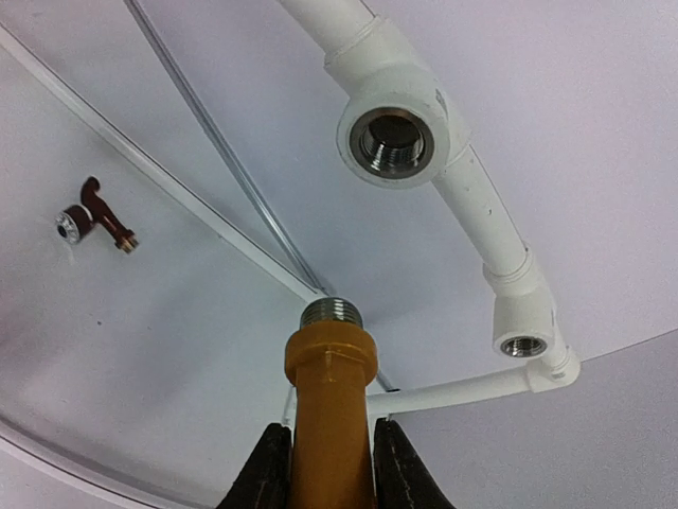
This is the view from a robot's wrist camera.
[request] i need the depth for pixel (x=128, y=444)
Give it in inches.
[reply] 12.8 in
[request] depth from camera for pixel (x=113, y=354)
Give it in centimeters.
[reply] 35.4 cm
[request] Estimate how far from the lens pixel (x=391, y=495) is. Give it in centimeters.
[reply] 6.1 cm
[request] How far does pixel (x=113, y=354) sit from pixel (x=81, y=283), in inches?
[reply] 3.5 in
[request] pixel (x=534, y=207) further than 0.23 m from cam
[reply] yes
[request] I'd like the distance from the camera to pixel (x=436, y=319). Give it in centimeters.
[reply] 62.5 cm
